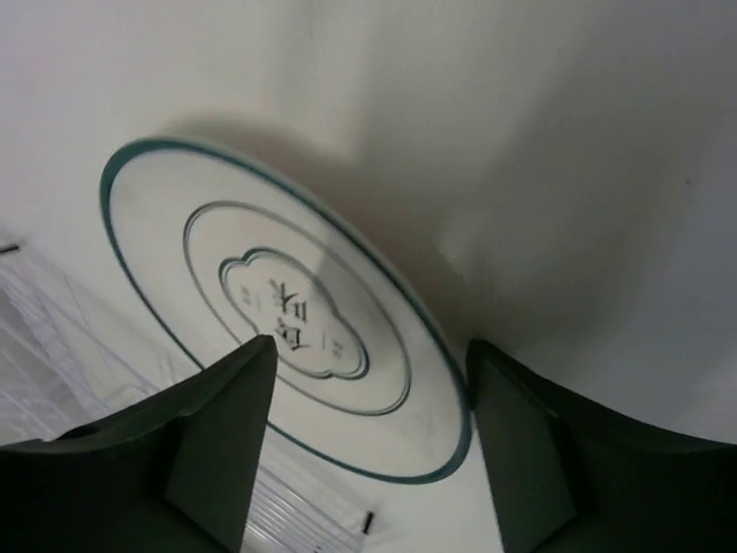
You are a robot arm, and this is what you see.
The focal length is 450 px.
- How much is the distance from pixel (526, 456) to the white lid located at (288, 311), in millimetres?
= 122
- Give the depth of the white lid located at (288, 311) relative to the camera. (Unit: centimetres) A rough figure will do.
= 19
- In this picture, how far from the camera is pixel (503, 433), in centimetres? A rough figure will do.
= 11
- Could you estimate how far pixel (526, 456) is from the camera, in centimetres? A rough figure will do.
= 9
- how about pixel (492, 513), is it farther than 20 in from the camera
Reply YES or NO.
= NO.
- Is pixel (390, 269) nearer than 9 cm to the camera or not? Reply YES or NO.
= NO.
